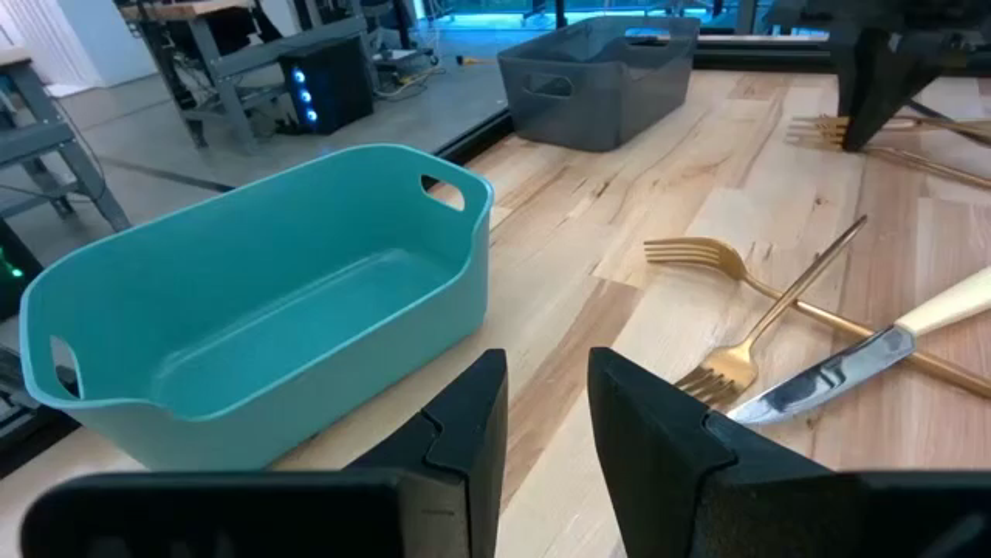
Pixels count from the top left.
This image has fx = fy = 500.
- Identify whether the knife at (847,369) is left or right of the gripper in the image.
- Right.
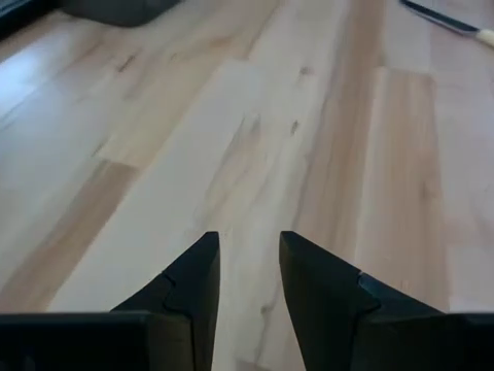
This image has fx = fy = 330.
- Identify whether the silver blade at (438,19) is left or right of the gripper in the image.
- Right.
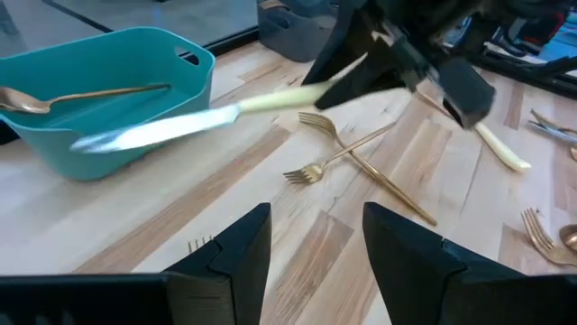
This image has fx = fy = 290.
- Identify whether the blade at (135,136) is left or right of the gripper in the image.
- Left.
